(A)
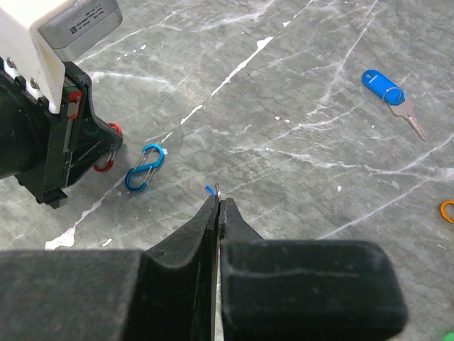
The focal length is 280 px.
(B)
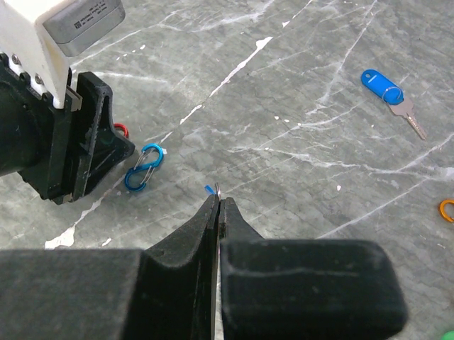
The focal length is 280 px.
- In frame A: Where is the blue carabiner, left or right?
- left
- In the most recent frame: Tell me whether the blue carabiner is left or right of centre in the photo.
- left
